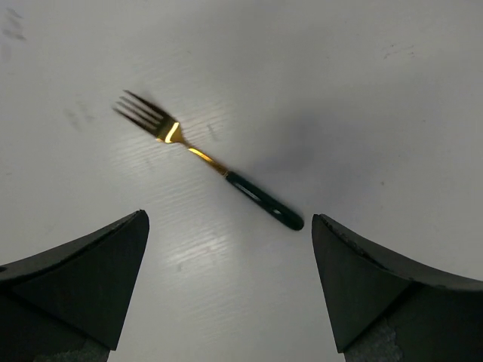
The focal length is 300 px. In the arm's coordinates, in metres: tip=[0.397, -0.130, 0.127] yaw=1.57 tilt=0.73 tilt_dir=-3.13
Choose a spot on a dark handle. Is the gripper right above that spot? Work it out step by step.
Dark handle: pixel (264, 200)
Going straight down, the gripper lands at: (235, 184)
Offset right in the picture ≈ 0.025 m
Offset up in the picture ≈ -0.015 m
Picture right, in the arm's axes = (cos(yaw), sin(yaw)) = (cos(1.57), sin(1.57)) = (0.001, 1.000)
Picture up, in the arm's axes = (-sin(yaw), cos(yaw)) = (-1.000, 0.001)
Move = offset right * picture right + offset up * picture up = 0.025 * (0.001, 1.000) + (-0.015) * (-1.000, 0.001) = (0.015, 0.025) m
Target = tip + move = (0.397, -0.130) + (0.015, 0.025) = (0.412, -0.105) m
Length of the move = sqrt(0.015^2 + 0.025^2) = 0.029 m
Lined up (within 0.02 m)? 0.029 >= 0.02, so no
